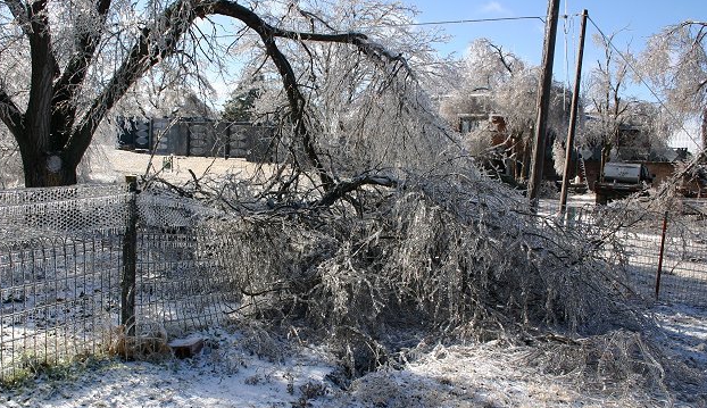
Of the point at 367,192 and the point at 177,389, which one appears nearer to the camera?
the point at 177,389

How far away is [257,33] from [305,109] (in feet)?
5.19

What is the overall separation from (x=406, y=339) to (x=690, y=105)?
14132mm

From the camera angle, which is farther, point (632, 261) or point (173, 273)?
point (632, 261)

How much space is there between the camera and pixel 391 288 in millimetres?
5436

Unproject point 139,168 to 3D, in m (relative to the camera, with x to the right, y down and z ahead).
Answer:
(-8.11, -1.33, 23.13)

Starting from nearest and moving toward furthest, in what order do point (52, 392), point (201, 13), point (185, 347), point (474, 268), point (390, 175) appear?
point (52, 392), point (185, 347), point (474, 268), point (390, 175), point (201, 13)

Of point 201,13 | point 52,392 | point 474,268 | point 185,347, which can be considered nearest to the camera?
point 52,392

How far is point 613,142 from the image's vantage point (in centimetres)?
3105

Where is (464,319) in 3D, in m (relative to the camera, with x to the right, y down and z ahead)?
(0.94, 0.98, 5.27)

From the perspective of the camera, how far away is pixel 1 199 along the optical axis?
16.2 ft

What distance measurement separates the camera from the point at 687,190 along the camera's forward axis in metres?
17.7

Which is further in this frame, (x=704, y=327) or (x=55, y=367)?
(x=704, y=327)

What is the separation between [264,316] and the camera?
533 centimetres

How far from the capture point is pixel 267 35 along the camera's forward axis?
8169mm

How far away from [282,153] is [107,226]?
13.4 feet

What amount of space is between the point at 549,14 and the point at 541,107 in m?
1.35

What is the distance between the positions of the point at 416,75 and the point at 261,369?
4994 mm

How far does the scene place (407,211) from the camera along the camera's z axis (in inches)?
220

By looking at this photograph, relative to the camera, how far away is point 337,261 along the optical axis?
540 cm

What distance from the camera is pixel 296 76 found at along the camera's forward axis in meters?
8.94

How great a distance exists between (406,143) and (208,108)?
106 inches

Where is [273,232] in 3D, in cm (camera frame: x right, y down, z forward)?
(-71, 25, 544)
